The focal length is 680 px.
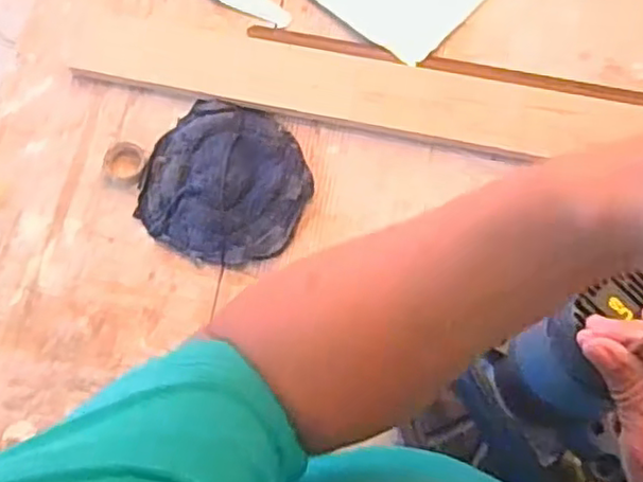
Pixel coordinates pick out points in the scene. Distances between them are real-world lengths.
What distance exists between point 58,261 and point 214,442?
0.481 metres

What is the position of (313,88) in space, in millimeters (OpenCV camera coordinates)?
(-10, -170, 734)

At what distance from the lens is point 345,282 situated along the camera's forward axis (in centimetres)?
31.4

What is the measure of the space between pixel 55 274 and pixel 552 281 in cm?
54.3

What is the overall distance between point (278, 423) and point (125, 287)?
402 millimetres

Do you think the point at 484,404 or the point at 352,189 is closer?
the point at 484,404

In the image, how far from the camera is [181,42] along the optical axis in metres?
0.747

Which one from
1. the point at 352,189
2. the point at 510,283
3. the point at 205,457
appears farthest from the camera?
the point at 352,189

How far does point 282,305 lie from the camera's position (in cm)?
32.7

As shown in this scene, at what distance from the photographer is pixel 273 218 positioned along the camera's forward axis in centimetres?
68.1

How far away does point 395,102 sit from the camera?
2.360 ft

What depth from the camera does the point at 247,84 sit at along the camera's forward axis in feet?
2.422

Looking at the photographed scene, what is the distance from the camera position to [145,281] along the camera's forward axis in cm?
68.4

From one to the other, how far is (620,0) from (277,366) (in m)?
0.643

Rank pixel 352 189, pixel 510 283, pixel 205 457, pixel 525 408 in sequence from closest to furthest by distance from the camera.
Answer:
1. pixel 205 457
2. pixel 510 283
3. pixel 525 408
4. pixel 352 189

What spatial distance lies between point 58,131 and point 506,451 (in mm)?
545

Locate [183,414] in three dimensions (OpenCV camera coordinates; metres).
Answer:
(-0.056, 0.068, 0.278)

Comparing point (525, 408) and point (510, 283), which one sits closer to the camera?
point (510, 283)

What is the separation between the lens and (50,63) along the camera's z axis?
75.0cm

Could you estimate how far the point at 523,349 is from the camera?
517 millimetres

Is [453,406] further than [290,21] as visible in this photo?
No

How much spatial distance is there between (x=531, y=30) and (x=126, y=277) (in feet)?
1.698

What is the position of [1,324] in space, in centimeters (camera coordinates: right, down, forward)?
(-31.7, 8.1, 67.5)
